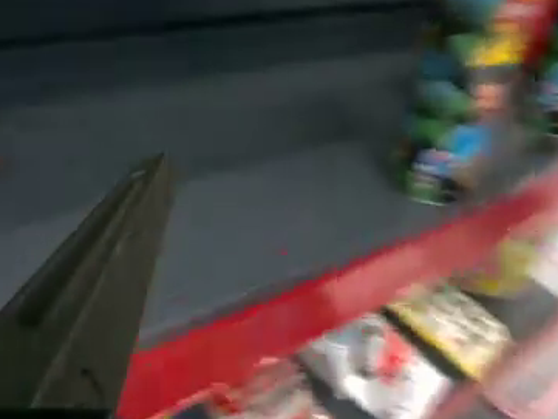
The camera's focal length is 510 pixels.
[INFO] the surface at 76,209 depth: 0.37 metres.
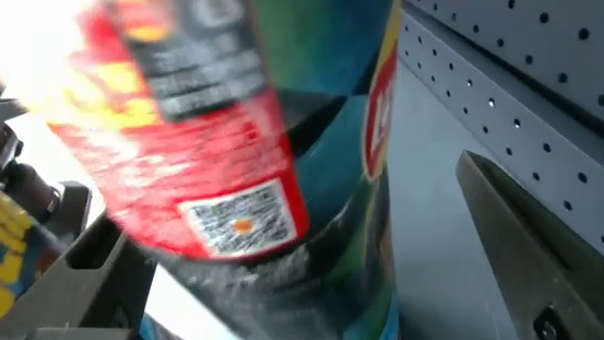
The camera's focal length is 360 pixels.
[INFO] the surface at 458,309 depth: 0.20 metres.
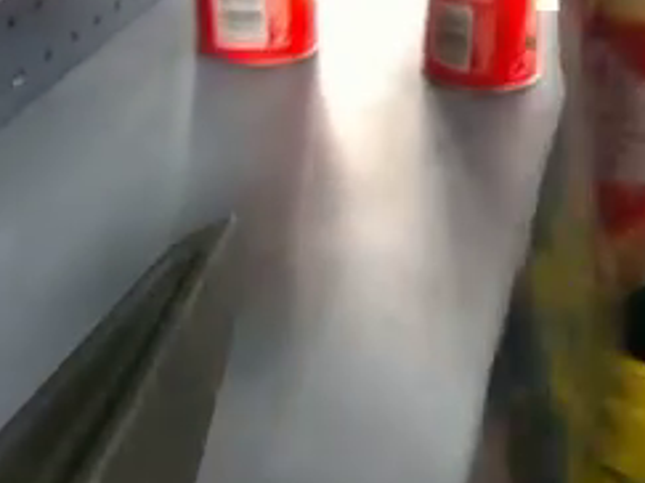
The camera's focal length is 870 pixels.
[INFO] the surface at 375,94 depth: 0.49 metres.
